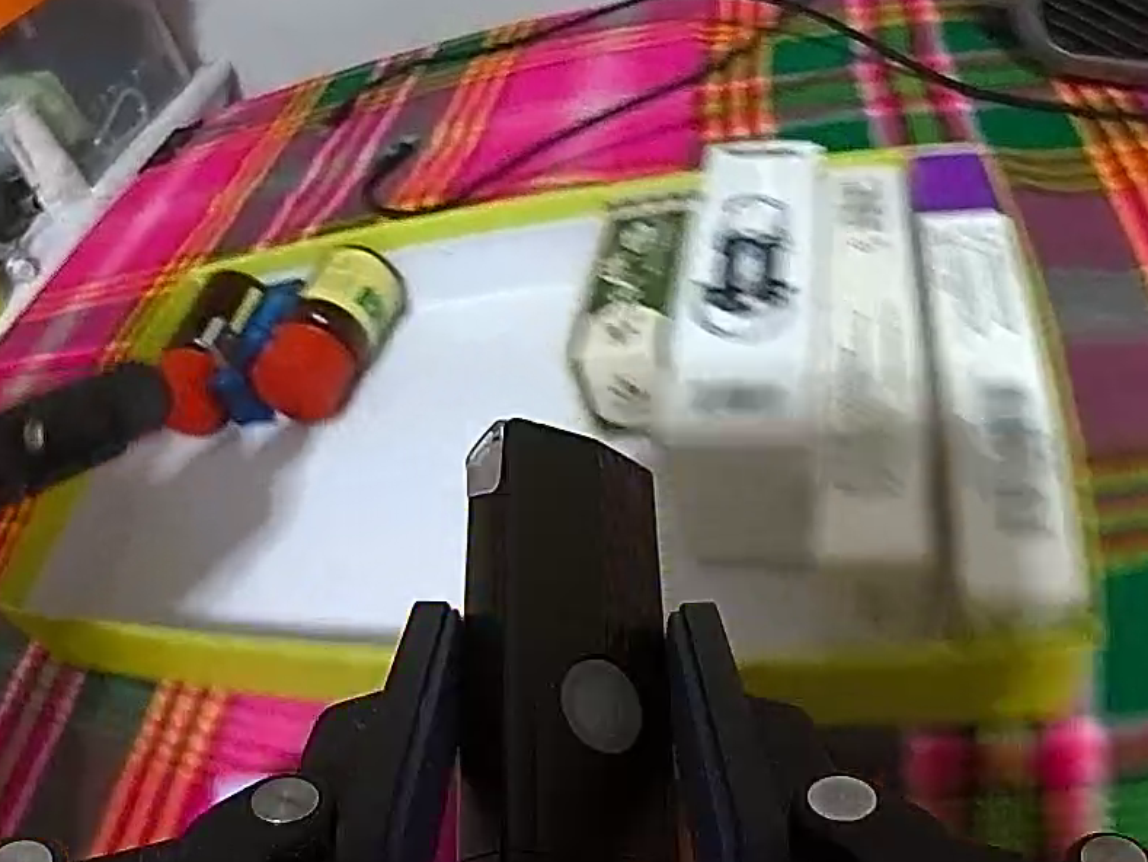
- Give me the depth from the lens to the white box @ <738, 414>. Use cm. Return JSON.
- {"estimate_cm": 17.0}
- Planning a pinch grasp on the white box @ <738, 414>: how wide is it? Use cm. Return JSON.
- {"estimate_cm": 3.0}
